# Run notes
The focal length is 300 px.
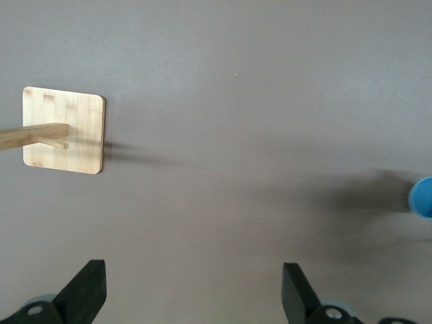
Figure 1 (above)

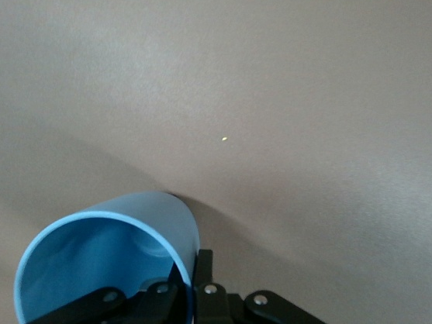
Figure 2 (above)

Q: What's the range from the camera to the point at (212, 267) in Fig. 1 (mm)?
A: 657 millimetres.
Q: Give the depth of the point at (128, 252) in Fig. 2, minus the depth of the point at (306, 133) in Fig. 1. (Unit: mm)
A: -387 millimetres.
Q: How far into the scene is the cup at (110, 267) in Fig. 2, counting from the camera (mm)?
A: 192 millimetres.
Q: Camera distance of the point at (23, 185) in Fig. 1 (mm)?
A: 628 millimetres.
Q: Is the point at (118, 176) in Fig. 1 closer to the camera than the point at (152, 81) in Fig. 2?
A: No.
